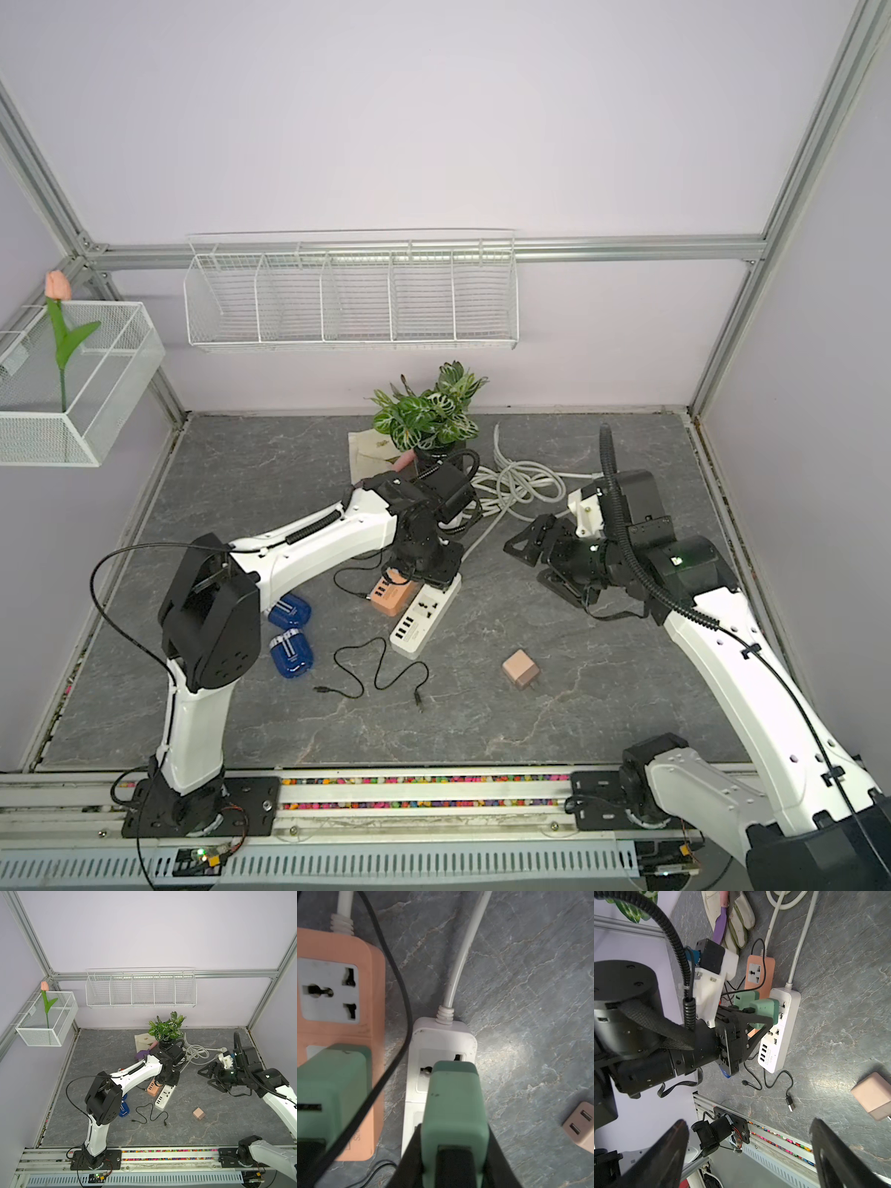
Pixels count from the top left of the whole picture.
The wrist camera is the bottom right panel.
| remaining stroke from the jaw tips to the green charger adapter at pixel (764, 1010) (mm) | 194 |
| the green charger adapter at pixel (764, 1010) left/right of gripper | right |
